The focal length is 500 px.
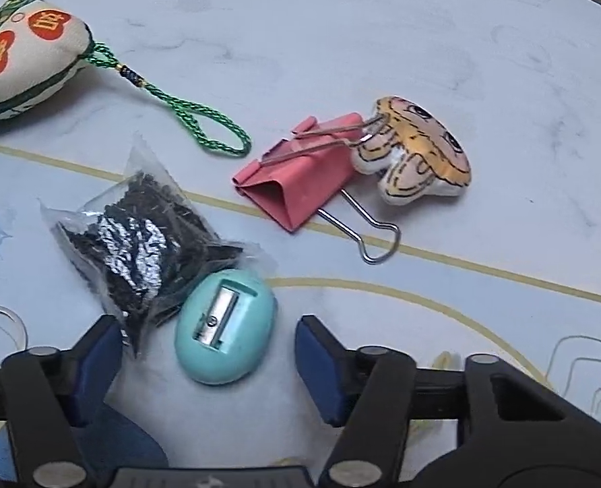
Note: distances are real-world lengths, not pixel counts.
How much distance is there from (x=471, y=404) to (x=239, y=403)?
10.2cm

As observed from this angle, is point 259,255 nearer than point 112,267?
No

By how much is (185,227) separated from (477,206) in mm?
130

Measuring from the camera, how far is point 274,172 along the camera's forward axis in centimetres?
18.6

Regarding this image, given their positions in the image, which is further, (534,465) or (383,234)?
(383,234)

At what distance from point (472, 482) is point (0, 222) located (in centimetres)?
19.5

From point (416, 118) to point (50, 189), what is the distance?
0.513 feet

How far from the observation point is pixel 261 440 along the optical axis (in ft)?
0.523

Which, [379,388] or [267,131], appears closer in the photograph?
[379,388]

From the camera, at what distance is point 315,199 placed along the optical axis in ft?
0.647

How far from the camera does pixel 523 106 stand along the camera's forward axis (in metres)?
0.262

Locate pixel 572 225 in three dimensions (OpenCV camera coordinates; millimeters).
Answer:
(136, -7, 224)

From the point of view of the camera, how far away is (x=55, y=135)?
207mm

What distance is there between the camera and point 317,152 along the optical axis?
188 millimetres

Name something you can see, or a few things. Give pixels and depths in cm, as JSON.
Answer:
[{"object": "pink binder clip", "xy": [296, 177], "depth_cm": 18.4}, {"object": "teal egg-shaped pencil sharpener", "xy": [225, 325], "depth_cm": 15.7}, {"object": "small tiger plush", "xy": [418, 157], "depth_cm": 19.1}, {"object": "green tasselled sachet", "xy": [10, 67], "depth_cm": 17.9}]

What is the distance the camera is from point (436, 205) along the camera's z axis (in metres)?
0.217

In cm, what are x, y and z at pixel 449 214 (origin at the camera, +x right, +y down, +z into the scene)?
(6.6, -1.2, 21.6)

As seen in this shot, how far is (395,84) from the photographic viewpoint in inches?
9.92
